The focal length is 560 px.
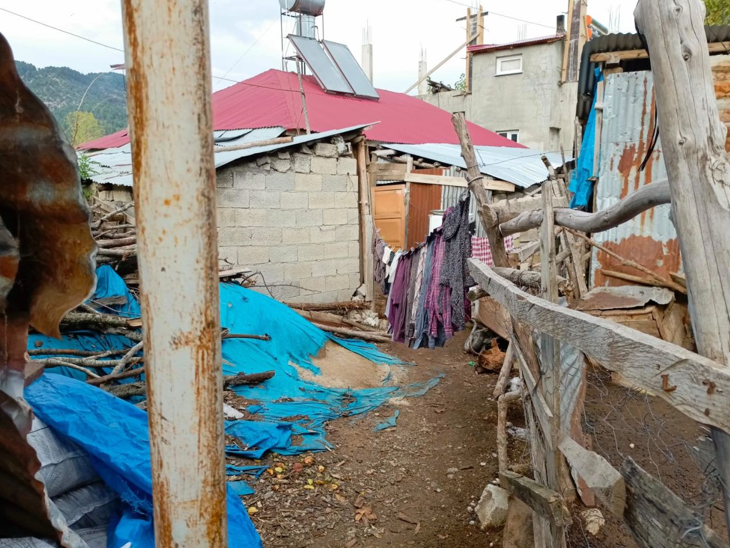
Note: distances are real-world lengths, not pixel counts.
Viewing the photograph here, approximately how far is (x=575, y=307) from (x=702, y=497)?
4.51m

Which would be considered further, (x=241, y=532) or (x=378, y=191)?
(x=378, y=191)

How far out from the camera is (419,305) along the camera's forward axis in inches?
263

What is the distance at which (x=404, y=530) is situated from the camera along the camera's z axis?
3752 mm

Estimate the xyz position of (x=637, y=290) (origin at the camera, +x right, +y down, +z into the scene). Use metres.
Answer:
(2.81, 0.17, 5.80)

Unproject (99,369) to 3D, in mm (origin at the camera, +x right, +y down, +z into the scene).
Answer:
(-2295, 823, 4825)

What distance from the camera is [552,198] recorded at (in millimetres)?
2818

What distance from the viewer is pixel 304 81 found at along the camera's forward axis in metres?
14.4

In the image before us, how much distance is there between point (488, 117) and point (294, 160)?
1464 cm

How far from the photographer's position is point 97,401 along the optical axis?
8.20ft

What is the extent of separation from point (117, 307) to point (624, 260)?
496 centimetres

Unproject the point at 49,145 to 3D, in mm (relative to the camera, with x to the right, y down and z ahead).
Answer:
(-626, -255, 1112)

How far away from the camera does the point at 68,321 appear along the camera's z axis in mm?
5025

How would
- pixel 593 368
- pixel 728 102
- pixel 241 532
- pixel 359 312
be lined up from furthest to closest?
pixel 359 312 → pixel 728 102 → pixel 593 368 → pixel 241 532

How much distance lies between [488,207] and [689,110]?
2367 millimetres

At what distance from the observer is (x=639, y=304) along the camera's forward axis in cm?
569

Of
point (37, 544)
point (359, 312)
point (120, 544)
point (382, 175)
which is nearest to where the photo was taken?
point (37, 544)

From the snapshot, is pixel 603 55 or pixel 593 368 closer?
pixel 593 368

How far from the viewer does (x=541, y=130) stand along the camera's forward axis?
20.2 m

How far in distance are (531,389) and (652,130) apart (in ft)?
13.5

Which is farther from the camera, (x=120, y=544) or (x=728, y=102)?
(x=728, y=102)

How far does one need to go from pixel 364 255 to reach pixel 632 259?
4469 millimetres

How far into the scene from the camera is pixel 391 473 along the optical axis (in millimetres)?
4497
